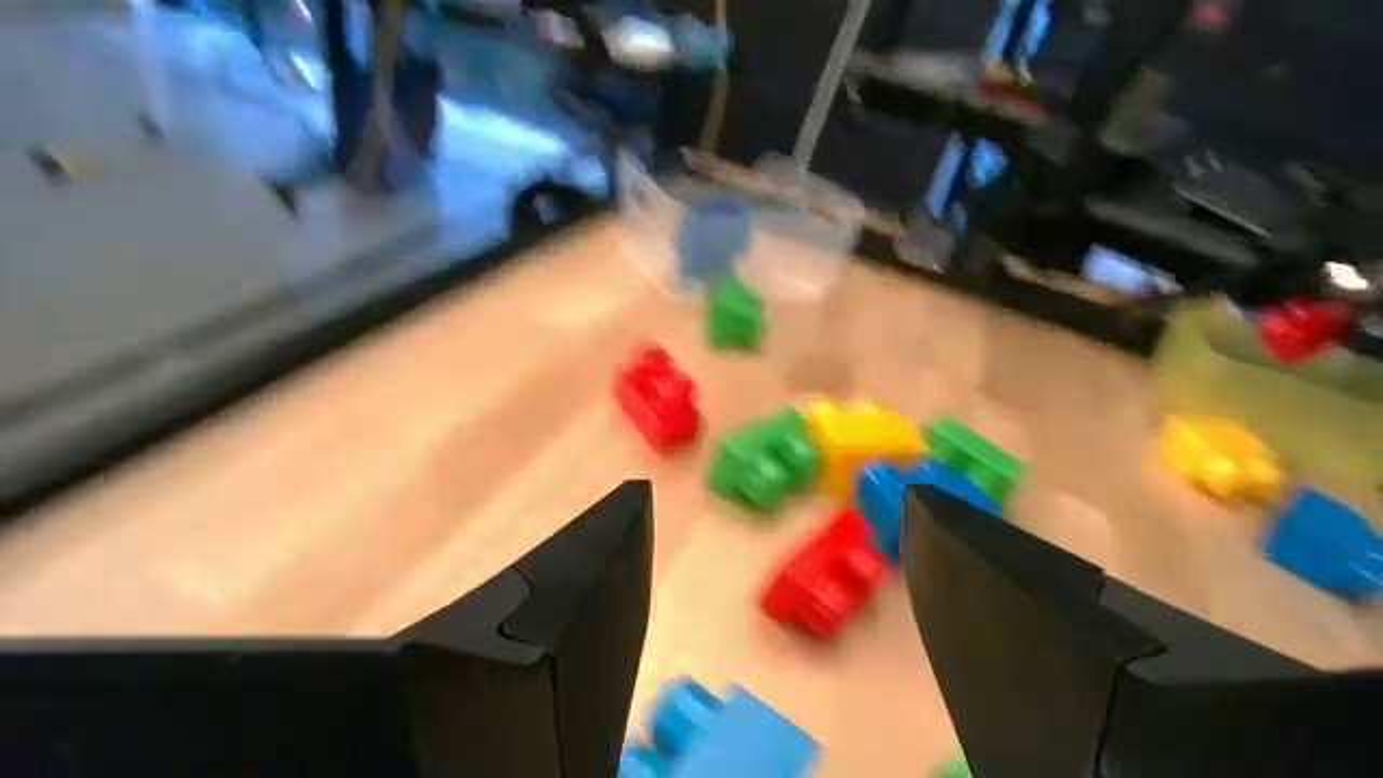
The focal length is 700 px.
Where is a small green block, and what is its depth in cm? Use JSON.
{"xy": [737, 303], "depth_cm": 52.7}
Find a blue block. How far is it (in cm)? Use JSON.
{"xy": [880, 483], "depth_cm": 38.0}
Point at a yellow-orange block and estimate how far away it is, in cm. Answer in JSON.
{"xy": [861, 433], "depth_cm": 41.4}
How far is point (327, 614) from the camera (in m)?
0.282
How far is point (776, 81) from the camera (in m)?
2.519
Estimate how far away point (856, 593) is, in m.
0.322
